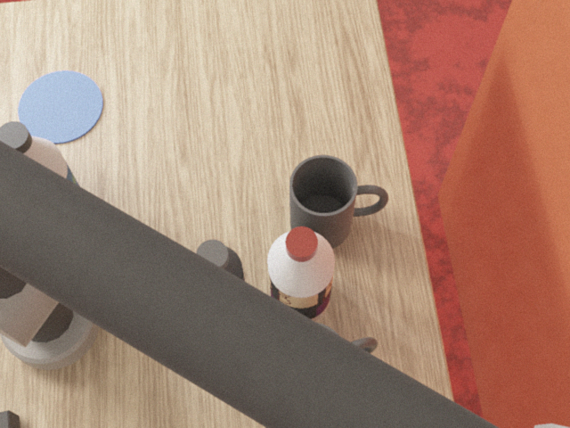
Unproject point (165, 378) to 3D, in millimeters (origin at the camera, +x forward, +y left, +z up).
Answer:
(819, 126, -173)

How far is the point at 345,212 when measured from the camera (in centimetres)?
80.0

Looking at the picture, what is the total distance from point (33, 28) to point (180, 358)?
0.749 m

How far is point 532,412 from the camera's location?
4.096 feet

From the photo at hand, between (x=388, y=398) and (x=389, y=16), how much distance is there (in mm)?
1708

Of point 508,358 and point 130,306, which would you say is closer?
point 130,306

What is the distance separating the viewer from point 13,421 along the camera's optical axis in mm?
782

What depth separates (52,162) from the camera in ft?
2.497

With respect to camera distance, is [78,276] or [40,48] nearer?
[78,276]

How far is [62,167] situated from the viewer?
0.776 meters

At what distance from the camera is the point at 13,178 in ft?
1.317

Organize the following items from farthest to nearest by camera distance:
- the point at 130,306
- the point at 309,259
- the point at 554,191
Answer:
the point at 554,191 → the point at 309,259 → the point at 130,306

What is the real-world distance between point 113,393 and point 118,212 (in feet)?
1.489

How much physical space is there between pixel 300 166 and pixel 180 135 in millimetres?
196

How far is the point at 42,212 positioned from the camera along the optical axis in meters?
0.394

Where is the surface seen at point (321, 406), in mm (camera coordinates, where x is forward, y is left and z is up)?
(367, -17, -90)

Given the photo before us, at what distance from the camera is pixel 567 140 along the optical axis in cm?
99.9
